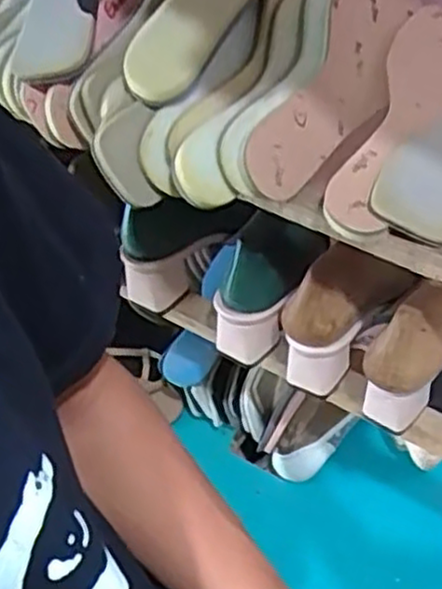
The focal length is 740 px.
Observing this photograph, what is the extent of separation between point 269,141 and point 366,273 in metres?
0.154

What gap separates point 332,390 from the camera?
2.215ft

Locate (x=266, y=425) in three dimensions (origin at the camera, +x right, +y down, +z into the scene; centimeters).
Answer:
(5.6, 16.3, 90.0)

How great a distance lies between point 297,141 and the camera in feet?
1.801

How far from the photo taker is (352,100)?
578mm

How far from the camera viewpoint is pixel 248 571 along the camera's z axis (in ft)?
1.439

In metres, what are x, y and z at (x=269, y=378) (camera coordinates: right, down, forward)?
(0.056, 0.100, 0.857)

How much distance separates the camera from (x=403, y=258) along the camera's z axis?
1.679 feet

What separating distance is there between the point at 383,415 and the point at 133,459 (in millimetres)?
264

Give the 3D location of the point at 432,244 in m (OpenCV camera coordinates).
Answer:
(0.142, -0.032, 0.495)

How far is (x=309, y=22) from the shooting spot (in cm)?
58.2

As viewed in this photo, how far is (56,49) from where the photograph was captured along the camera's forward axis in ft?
1.972

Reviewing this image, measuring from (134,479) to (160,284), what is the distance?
32.7cm

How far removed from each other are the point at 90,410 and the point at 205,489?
8.3 centimetres

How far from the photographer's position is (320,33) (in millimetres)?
576

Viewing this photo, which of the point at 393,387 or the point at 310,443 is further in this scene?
the point at 310,443

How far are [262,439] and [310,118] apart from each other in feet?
1.510

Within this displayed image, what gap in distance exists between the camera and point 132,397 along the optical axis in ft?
1.488

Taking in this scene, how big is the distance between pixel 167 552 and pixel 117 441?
0.074 m
